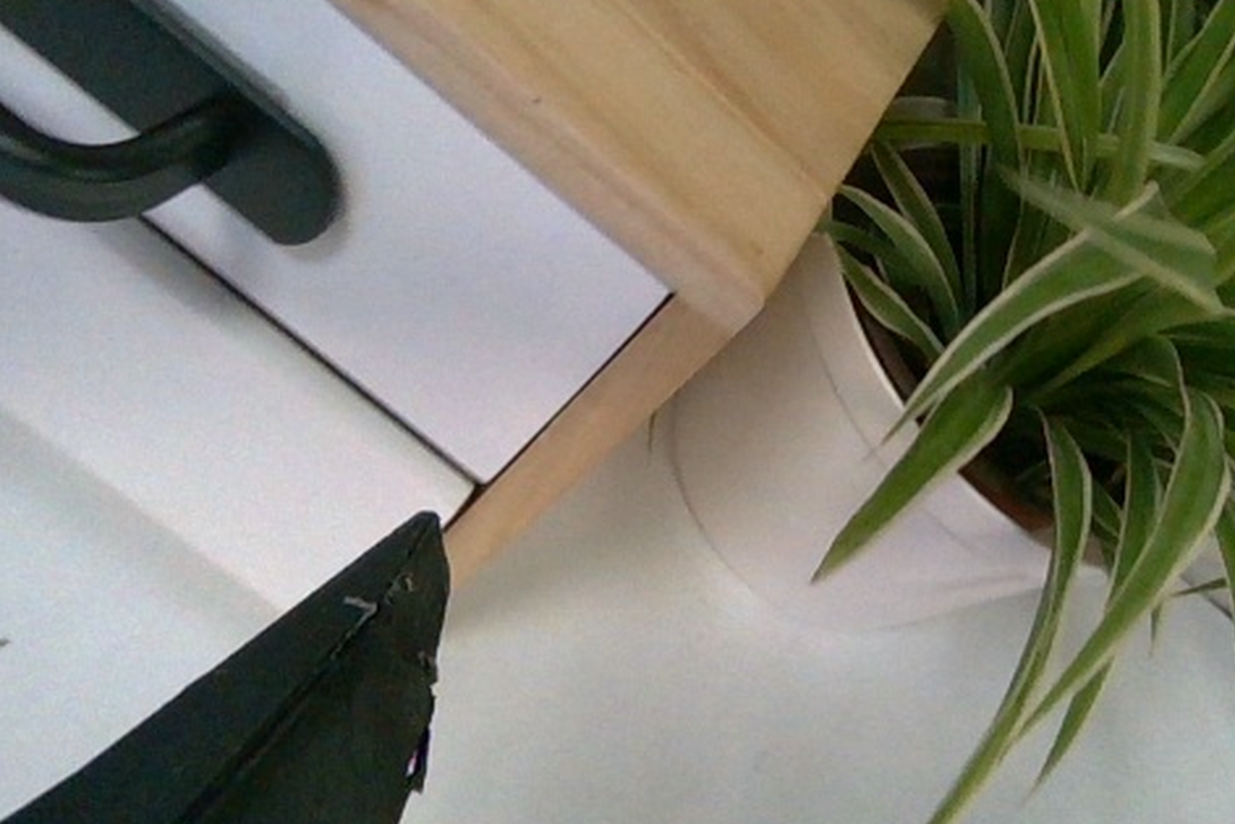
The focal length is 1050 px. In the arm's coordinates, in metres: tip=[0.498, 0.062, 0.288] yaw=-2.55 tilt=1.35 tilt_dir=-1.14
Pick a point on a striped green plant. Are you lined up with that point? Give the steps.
Striped green plant: pixel (1189, 189)
Spot straight below the gripper: (681, 663)
Offset right in the image ≈ 0.123 m
Offset up in the image ≈ 0.150 m
Image right, in the arm's axes = (cos(yaw), sin(yaw)) = (cos(-2.55), sin(-2.55)) = (-0.830, -0.558)
Image up, in the arm's axes = (-sin(yaw), cos(yaw)) = (0.558, -0.830)
Move = offset right · image right + offset up · image up = 0.123 · (-0.830, -0.558) + 0.150 · (0.558, -0.830) = (-0.018, -0.193) m
Goal = tip + move = (0.498, 0.062) + (-0.018, -0.193) = (0.480, -0.131) m
Length of the move = √((-0.018)² + (-0.193)²) = 0.194 m
Lined up (within 0.02 m)? 0.194 ≥ 0.02, so no
